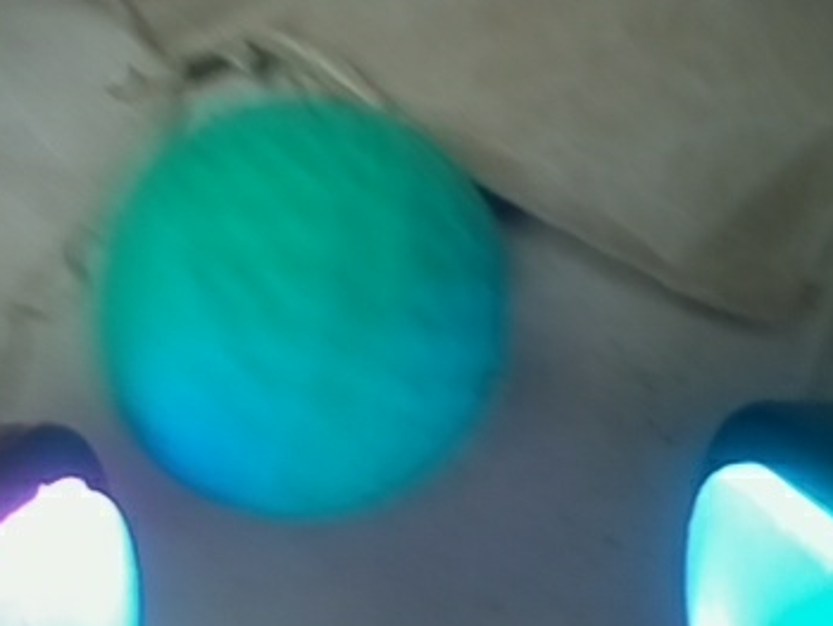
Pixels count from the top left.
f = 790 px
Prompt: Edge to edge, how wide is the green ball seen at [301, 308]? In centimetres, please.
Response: Approx. 3.5 centimetres

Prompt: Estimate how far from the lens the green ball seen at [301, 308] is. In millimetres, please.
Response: Approx. 62 millimetres

